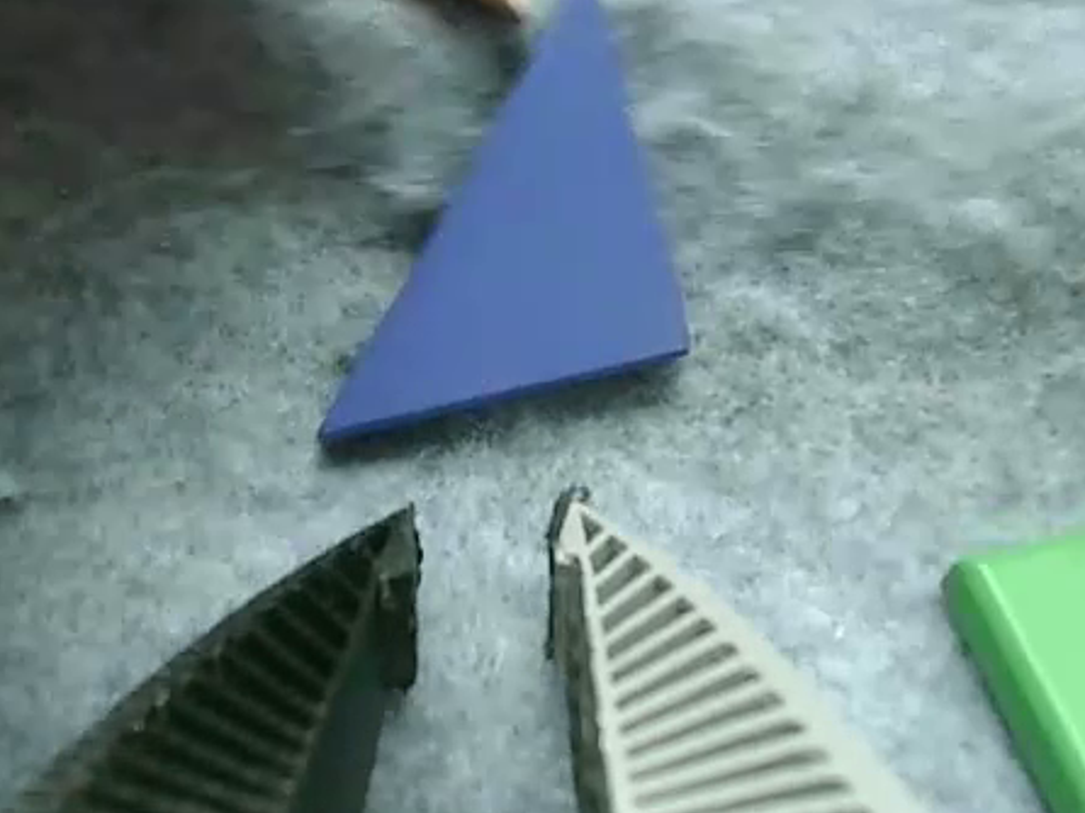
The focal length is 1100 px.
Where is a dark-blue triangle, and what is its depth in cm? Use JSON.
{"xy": [543, 281], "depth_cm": 13.3}
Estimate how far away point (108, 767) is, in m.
0.09
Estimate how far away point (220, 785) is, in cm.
9.0
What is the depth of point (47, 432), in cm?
14.3
